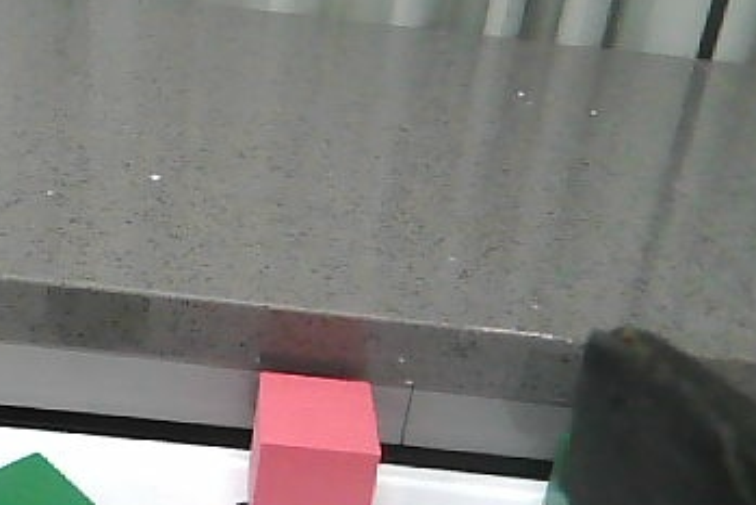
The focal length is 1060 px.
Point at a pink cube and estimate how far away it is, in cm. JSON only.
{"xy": [313, 471], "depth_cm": 51.9}
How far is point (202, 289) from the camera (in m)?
0.574
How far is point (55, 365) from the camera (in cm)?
59.2
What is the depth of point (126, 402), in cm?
60.2
